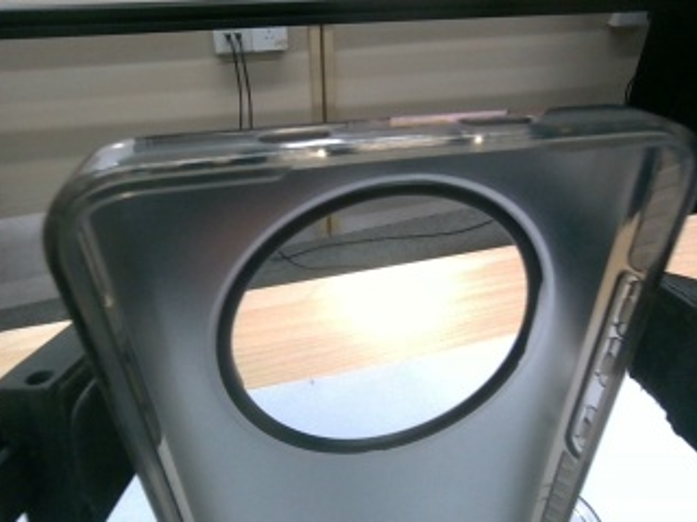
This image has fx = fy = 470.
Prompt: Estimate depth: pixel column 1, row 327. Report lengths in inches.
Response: The camera is 51.4 inches from pixel column 1, row 327.

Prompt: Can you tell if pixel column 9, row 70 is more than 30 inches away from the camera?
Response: yes

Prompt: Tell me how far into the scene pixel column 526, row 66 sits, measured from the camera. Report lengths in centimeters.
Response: Roughly 143.8 centimeters.

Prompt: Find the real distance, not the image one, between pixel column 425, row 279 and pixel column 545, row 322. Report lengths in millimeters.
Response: Close to 256 millimeters.

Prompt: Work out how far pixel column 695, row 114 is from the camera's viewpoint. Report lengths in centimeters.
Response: Approximately 118.0 centimeters.

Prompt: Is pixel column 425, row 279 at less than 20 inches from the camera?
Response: yes

